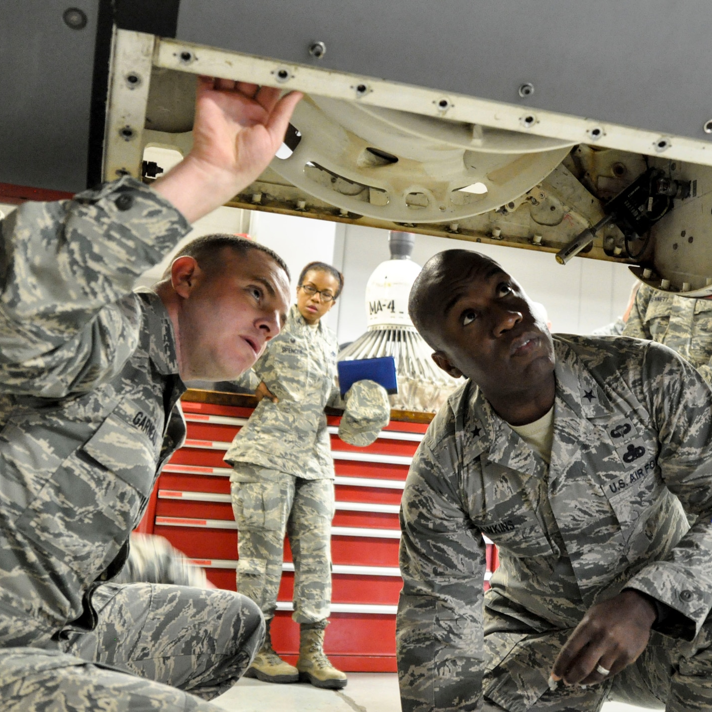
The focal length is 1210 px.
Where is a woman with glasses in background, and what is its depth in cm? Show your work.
Pixel: (289, 480)
Edge pixels: (283, 681), (307, 265)
Span in pixels = √((307 − 283)² + (681 − 265)²) = 417 px
Physical span ≈ 164.2 cm
Depth = focal length × physical span / span in pixels = 1210 × 164.2 / 417 = 476.5 cm
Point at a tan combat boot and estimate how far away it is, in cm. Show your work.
Pixel: (317, 660)
Edge pixels: (302, 625), (330, 689)
Span in pixels = √((330 − 302)² + (689 − 625)²) = 70 px
Physical span ≈ 26.7 cm
Depth = focal length × physical span / span in pixels = 1210 × 26.7 / 70 = 461.5 cm
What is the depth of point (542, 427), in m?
3.253
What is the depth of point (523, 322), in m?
3.179
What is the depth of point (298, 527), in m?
4.793
